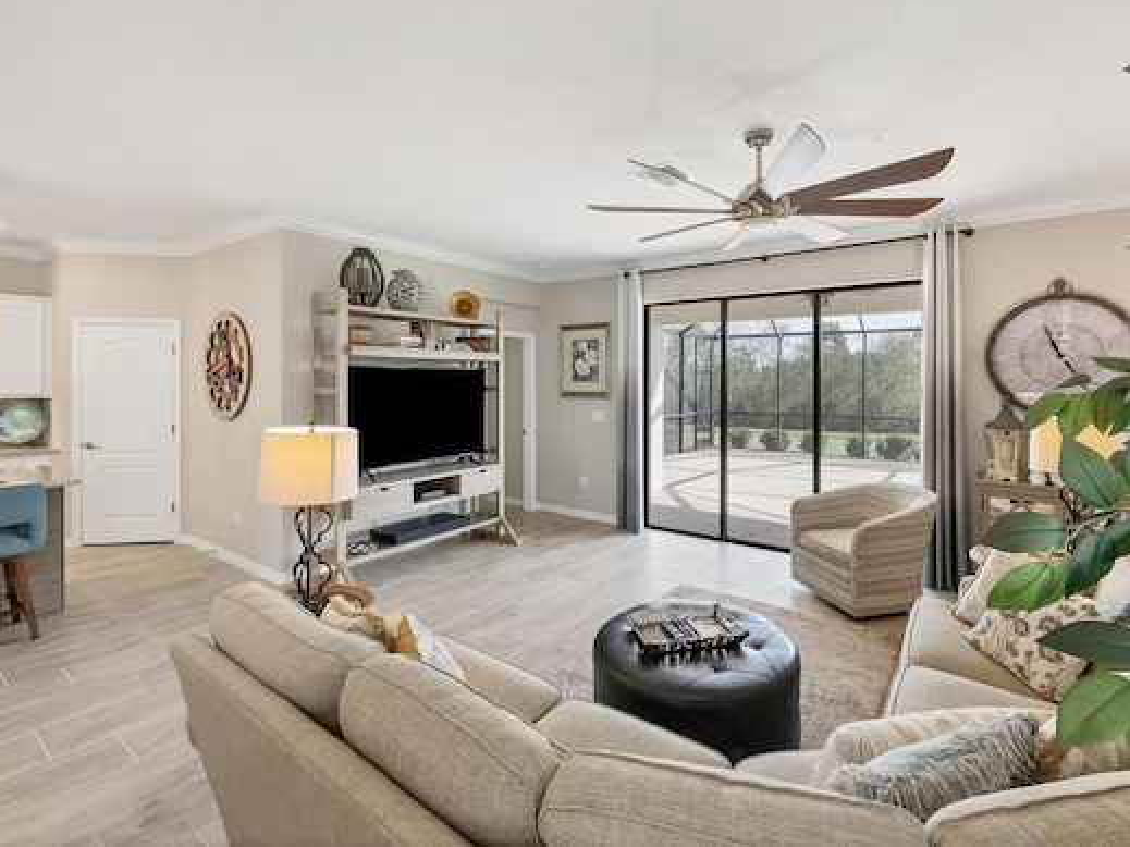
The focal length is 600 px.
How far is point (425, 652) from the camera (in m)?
1.669
